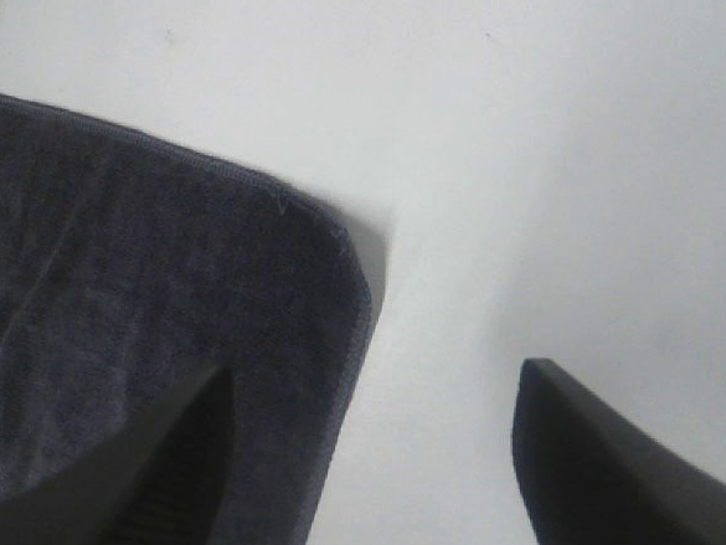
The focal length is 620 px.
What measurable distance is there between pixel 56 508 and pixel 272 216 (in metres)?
0.193

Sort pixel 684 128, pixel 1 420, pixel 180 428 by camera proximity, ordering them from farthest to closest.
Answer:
pixel 1 420 → pixel 684 128 → pixel 180 428

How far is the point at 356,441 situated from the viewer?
0.809 ft

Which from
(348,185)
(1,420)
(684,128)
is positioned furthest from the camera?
(1,420)

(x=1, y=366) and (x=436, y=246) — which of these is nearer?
(x=436, y=246)

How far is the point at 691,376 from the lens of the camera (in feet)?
0.684

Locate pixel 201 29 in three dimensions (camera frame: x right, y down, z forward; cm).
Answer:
(-7.2, -10.8, 27.4)

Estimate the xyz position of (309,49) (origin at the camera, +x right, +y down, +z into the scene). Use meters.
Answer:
(-0.022, -0.093, 0.257)

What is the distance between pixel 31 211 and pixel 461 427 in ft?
0.730

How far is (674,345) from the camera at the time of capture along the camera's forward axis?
210mm

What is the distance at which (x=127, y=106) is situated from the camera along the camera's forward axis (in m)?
0.287

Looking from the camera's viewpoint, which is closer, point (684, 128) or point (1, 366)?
point (684, 128)

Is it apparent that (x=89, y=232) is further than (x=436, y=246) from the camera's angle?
Yes

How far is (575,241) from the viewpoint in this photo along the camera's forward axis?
221 millimetres

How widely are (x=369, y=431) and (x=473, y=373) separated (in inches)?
1.86

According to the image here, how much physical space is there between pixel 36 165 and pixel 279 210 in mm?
131

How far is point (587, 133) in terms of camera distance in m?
0.220

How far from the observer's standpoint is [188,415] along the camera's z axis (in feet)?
0.312

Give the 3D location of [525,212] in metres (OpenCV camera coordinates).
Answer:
(0.060, -0.022, 0.227)

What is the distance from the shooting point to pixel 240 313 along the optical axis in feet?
0.860

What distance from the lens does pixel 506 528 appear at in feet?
0.744

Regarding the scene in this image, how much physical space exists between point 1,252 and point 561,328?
0.260 metres
